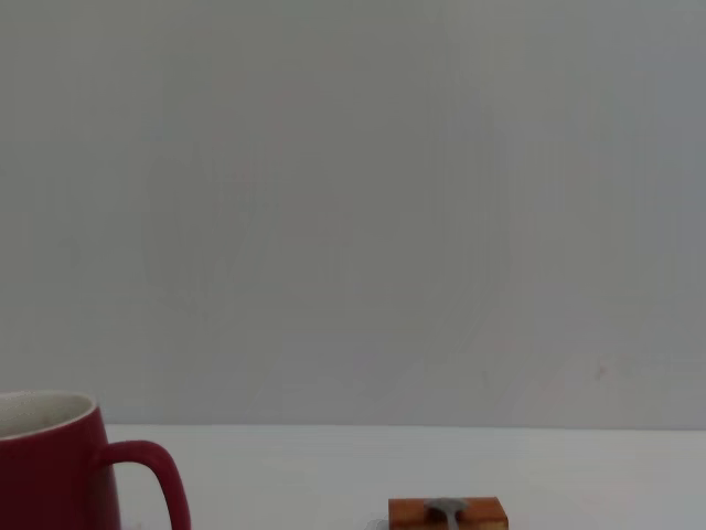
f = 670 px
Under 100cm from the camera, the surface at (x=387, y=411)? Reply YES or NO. YES.
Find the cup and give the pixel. (x=55, y=468)
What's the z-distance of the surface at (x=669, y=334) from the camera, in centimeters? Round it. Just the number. 52
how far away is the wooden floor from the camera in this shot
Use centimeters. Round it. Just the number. Not found.
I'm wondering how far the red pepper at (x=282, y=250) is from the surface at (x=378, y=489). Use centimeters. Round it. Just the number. No red pepper in this image.
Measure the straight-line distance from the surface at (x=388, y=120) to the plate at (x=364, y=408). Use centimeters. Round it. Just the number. Plate not found.
